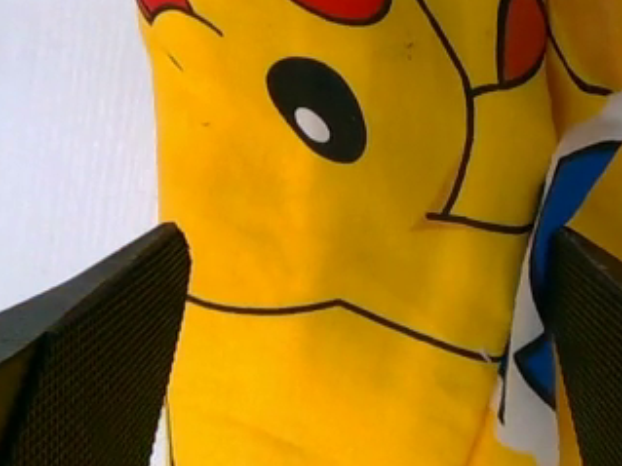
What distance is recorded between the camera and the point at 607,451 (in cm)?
10.9

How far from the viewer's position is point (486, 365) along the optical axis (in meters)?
0.181

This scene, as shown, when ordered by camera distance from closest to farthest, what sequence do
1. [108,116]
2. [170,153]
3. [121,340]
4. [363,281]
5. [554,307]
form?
[121,340]
[554,307]
[363,281]
[170,153]
[108,116]

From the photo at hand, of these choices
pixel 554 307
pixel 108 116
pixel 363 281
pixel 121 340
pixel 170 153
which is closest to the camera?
pixel 121 340

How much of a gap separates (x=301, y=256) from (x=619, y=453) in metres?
0.103

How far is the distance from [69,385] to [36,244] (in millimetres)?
200

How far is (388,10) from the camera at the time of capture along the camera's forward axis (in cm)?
15.5

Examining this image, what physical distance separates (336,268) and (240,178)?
0.111 feet

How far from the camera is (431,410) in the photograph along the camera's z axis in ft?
0.622

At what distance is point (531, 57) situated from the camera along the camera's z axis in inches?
5.98

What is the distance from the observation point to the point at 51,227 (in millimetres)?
279

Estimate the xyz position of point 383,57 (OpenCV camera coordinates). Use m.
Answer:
(0.015, -0.038, 0.161)

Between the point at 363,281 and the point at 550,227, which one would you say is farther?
the point at 363,281

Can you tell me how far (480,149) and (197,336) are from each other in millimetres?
97

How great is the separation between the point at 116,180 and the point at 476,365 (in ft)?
0.456

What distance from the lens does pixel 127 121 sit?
0.253 metres

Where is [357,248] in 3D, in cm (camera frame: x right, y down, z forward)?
(1.2, 0.4, 18.6)

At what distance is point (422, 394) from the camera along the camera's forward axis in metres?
0.190

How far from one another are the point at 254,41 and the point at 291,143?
26 mm

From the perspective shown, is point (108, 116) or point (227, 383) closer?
point (227, 383)

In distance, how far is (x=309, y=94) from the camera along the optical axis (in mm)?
173

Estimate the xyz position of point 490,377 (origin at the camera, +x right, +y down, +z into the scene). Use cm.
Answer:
(4.3, 3.4, 18.2)

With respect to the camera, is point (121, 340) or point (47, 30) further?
point (47, 30)
